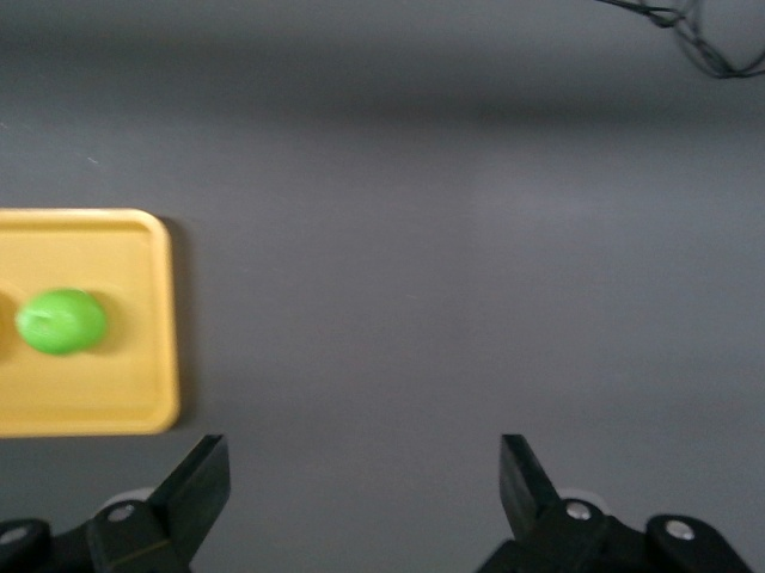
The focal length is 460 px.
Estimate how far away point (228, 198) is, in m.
0.56
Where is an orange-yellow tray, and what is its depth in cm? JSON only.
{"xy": [115, 387], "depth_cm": 57.1}
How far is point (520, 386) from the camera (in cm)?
59.7
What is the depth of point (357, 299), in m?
0.57
